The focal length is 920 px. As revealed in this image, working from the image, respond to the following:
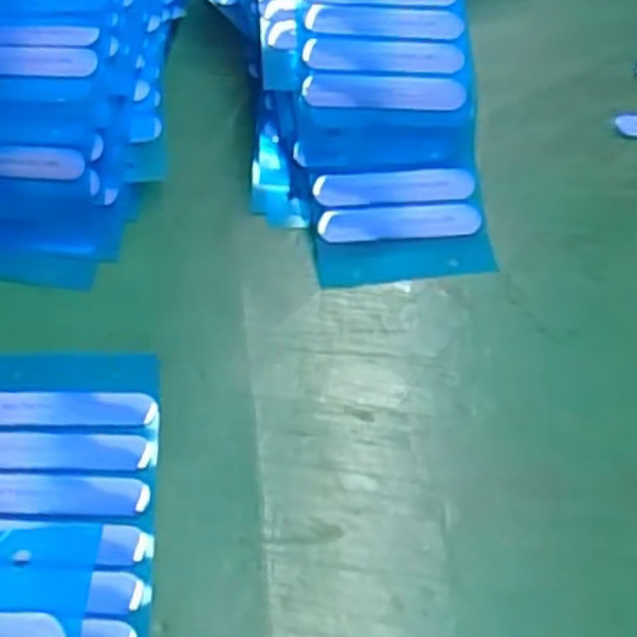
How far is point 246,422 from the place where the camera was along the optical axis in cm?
26.7

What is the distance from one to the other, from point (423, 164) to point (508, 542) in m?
0.12

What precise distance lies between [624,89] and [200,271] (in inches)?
6.63

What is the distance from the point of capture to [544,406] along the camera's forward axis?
0.910ft

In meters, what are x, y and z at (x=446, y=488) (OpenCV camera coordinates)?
(0.032, 0.044, 0.262)

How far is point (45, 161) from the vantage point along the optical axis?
0.28 meters

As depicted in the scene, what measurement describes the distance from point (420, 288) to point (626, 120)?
0.342 ft

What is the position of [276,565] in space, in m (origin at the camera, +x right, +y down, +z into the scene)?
(-0.012, 0.062, 0.248)

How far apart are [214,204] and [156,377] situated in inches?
2.61

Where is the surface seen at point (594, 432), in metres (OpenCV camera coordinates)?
(0.074, 0.029, 0.274)

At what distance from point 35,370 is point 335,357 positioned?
0.09 metres

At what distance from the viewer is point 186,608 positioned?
9.49 inches

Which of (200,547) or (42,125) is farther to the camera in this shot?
(42,125)

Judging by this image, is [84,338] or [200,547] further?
[84,338]

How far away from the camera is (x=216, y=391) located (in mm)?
270

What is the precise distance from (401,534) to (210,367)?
6.9cm

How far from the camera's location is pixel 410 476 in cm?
26.3

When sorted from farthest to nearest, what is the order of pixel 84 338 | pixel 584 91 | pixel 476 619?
pixel 584 91 > pixel 84 338 > pixel 476 619

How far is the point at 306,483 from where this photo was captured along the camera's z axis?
0.26 m

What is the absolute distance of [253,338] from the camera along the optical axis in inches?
11.00

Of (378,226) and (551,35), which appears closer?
(378,226)

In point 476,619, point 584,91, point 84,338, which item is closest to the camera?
point 476,619

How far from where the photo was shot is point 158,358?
0.901 ft
